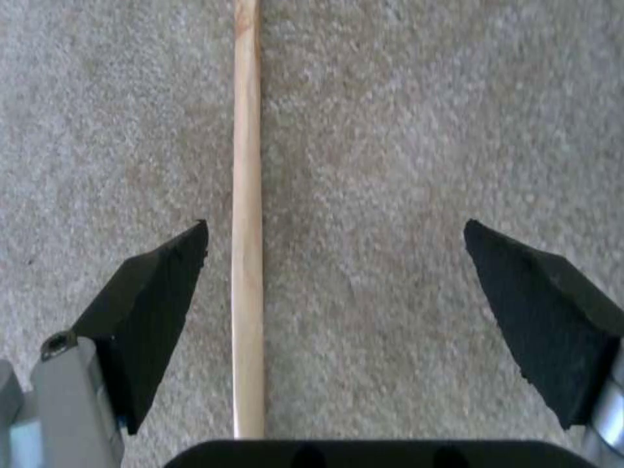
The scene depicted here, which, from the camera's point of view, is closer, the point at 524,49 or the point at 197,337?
the point at 524,49

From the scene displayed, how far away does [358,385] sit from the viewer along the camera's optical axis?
149 millimetres

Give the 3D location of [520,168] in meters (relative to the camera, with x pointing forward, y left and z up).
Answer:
(0.127, -0.085, 0.019)

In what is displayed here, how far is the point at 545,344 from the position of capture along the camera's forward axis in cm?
8.3

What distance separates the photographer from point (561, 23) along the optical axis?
0.122 m

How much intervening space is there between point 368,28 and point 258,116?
64 mm

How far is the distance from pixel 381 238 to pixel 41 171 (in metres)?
0.249

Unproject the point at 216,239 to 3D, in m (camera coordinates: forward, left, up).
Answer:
(0.178, 0.054, -0.003)

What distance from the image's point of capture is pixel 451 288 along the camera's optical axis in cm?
13.6

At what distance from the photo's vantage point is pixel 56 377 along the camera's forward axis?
6.4 cm

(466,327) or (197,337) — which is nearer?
(466,327)

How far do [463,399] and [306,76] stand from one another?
0.440ft

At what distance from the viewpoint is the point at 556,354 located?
7.9 centimetres

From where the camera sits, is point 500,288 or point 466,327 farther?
point 466,327

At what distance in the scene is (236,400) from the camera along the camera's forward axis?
0.159 m

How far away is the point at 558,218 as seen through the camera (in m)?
0.122

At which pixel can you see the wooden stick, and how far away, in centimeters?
(248,260), 16.2 centimeters

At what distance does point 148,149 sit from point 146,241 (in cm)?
4.3
